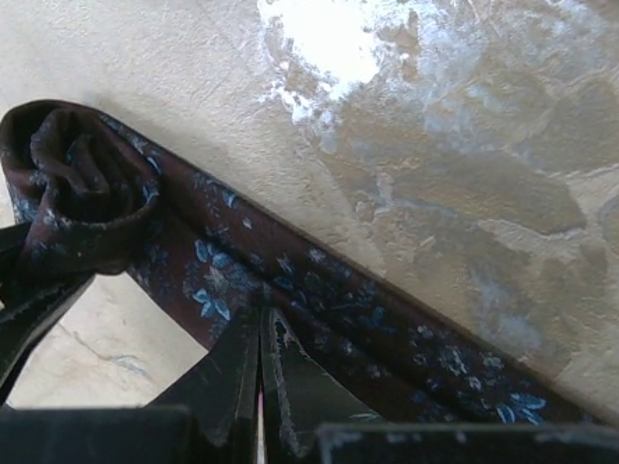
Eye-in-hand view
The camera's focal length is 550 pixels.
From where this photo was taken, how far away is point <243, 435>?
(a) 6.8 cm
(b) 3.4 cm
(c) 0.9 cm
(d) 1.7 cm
(a) 6.8 cm
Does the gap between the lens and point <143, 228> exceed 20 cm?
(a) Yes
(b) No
(b) No
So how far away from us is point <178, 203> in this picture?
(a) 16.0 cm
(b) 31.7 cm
(a) 16.0 cm
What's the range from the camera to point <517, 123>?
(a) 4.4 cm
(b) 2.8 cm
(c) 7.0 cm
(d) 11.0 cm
(d) 11.0 cm
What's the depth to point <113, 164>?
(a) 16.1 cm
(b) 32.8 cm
(a) 16.1 cm
